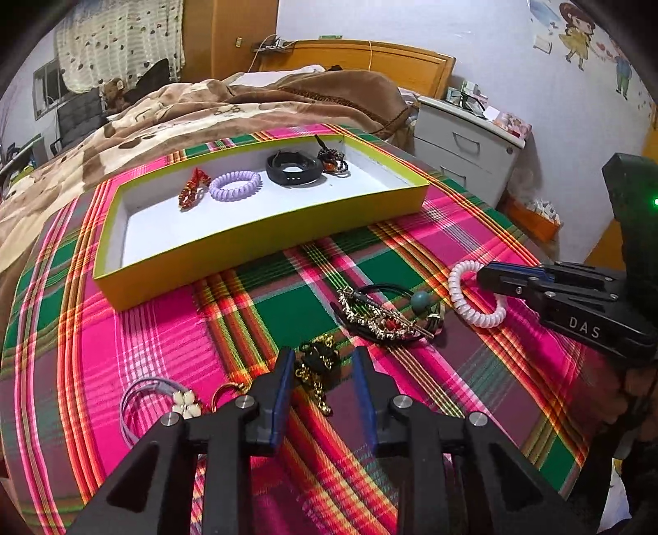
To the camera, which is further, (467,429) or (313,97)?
(313,97)

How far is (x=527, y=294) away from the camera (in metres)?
0.121

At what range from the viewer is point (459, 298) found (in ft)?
0.508

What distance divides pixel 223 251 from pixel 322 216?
72 mm

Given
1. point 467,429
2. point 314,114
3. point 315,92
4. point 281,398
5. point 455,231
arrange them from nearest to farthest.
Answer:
point 467,429 < point 281,398 < point 455,231 < point 314,114 < point 315,92

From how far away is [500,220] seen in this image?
26.0 cm

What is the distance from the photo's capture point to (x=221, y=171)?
0.237 meters

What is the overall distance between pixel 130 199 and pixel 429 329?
0.966 feet

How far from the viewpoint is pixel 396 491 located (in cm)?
8.6

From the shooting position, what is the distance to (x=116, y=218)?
0.163 m

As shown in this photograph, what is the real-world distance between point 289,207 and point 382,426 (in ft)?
0.623

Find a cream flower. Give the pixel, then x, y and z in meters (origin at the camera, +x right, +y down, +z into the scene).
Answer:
(185, 401), at (-0.063, 0.051, 0.093)

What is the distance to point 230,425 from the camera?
0.209 ft

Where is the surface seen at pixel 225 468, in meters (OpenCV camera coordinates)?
(-0.025, 0.045, 0.047)

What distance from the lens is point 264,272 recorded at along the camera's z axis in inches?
6.51

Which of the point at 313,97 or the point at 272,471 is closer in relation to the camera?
the point at 272,471

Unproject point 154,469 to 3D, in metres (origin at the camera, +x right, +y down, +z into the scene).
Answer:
(-0.048, 0.051, 0.044)

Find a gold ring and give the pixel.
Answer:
[224, 393]

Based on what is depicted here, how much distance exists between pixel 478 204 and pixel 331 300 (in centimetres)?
25.9
